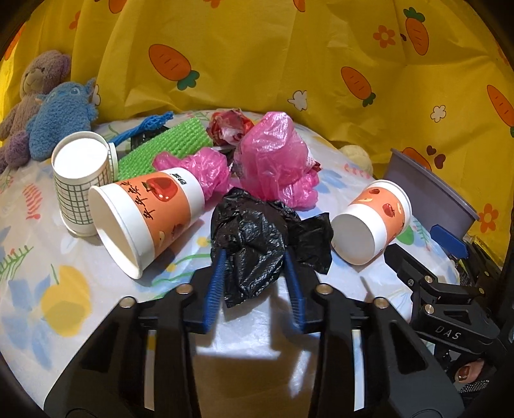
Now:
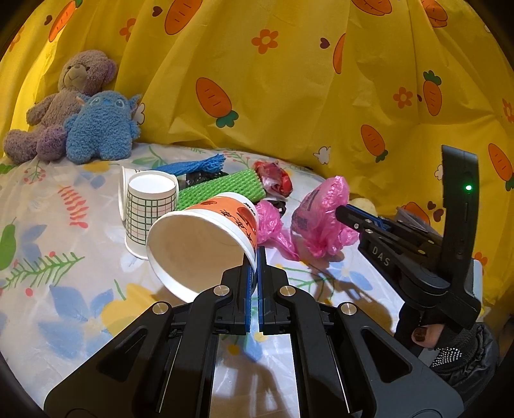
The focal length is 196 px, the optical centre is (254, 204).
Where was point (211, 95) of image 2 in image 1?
[167, 59]
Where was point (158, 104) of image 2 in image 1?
[111, 81]
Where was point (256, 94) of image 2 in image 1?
[214, 48]
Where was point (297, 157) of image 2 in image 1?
[271, 106]
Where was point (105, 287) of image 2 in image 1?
[45, 274]
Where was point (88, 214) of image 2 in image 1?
[41, 204]
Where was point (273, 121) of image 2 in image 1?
[236, 71]
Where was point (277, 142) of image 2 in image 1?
[245, 94]
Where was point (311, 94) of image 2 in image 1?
[273, 37]
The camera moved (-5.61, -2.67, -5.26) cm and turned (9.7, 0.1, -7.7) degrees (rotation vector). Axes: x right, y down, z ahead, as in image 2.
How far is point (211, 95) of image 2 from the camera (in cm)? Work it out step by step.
In image 1: (167, 59)
Lens distortion: too large to triangulate
Estimated depth ≈ 46.9 cm
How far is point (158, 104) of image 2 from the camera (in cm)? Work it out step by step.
In image 1: (111, 81)
Lens distortion: too large to triangulate
Estimated depth ≈ 37.2 cm
